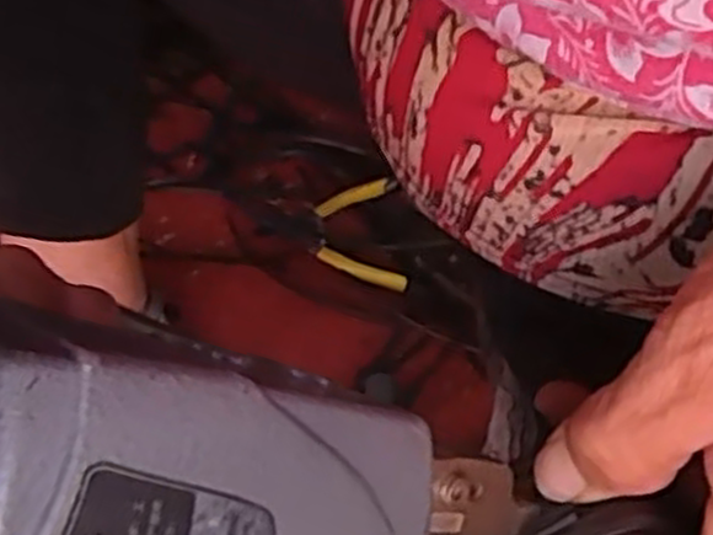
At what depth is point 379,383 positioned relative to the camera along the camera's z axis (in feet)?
2.330

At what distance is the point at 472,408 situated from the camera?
2.287ft

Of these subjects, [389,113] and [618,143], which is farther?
[389,113]

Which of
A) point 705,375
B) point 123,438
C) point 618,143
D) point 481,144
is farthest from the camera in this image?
point 481,144

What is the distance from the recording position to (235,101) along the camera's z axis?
0.974 m

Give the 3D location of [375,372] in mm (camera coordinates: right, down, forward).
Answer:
(14, 79, 725)

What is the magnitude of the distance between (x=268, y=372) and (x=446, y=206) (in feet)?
0.512

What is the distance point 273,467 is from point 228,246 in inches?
26.81

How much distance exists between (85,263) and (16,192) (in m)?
0.077

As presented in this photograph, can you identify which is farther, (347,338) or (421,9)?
(347,338)

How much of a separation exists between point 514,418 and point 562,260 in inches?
2.87

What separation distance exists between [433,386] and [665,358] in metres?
0.512

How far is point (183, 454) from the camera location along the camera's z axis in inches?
5.30

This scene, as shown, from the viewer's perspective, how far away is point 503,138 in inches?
11.20

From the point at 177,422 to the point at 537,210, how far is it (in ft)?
0.571

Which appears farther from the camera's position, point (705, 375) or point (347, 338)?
point (347, 338)

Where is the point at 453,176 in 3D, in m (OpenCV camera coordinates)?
(0.031, -0.029, 0.305)

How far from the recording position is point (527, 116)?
27.7 cm

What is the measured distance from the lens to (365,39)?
1.084 feet

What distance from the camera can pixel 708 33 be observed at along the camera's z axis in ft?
0.594

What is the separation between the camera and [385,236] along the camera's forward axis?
0.854 m

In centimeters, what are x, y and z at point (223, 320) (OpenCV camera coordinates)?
(-10.6, 4.2, 75.4)

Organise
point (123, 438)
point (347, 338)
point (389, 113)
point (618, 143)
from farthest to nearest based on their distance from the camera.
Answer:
point (347, 338), point (389, 113), point (618, 143), point (123, 438)
